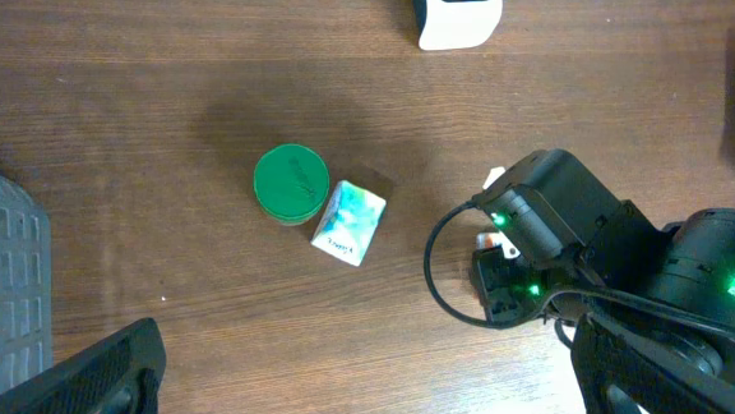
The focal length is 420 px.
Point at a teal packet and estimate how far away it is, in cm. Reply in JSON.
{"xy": [348, 224], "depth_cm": 41.7}
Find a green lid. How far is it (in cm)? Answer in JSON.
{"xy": [291, 178], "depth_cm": 36.3}
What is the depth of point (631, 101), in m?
0.554
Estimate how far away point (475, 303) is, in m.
0.465
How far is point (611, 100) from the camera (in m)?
0.548
